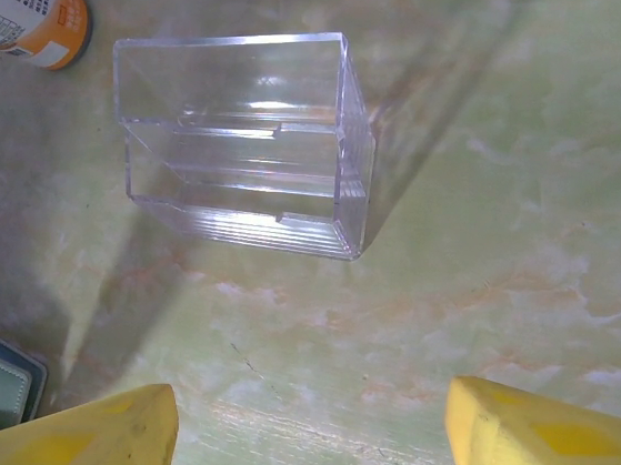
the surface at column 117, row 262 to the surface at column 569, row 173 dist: 242 millimeters
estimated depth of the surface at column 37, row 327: 279 millimeters
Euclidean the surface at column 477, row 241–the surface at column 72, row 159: 243 millimeters
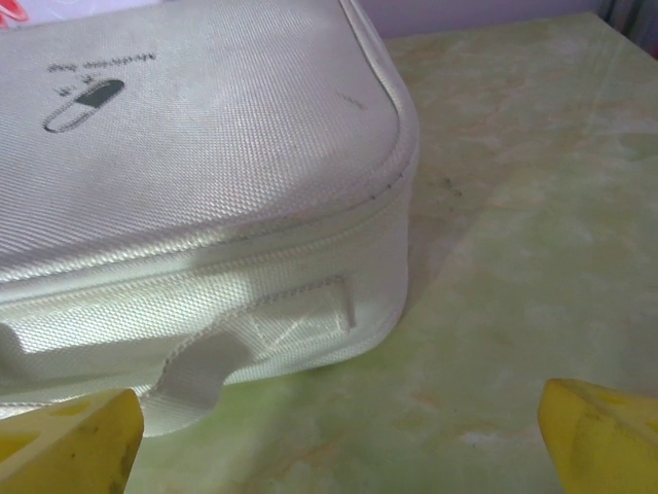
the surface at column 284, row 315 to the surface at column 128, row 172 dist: 68 millimeters
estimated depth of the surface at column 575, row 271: 187 millimeters
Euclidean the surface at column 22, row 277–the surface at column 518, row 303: 183 millimeters
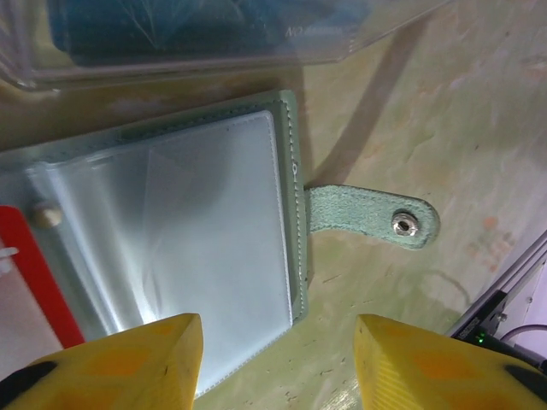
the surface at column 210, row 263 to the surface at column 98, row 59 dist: 65 millimeters
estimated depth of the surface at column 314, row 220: 143 millimeters
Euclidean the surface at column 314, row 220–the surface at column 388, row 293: 110 millimeters
